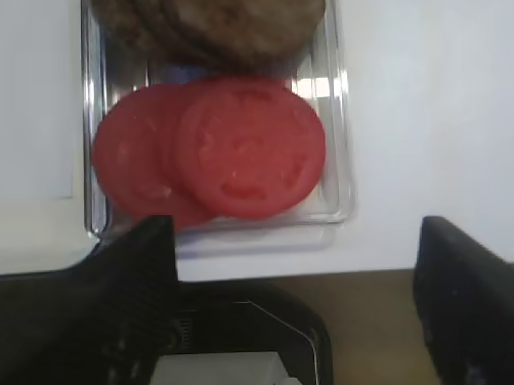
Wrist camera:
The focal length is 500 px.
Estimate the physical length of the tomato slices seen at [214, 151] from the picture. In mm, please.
roughly 119 mm
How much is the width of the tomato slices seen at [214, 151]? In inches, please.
roughly 3.0 in
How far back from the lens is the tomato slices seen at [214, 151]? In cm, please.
roughly 25.8 cm
